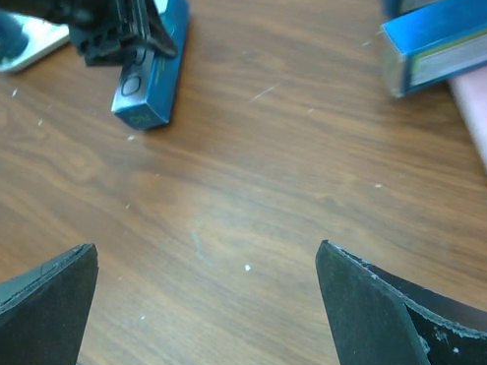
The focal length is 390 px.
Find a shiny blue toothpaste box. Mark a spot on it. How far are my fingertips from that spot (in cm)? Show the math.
Where the fingertips would meet: pixel (205, 249), depth ≈ 14.9 cm
Shiny blue toothpaste box: pixel (462, 31), depth ≈ 29.4 cm
Ahead = object depth − fingertip depth = 29.4 − 14.9 = 14.5 cm
Right of the fingertips ≈ 19.6 cm
Down from the fingertips ≈ -14.9 cm
Distance = √(ahead² + right² + down²) = √(14.5² + 19.6² + (-14.9)²) = 28.6 cm
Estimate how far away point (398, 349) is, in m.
0.085
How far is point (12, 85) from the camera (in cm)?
57.0
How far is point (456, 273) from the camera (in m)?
0.304
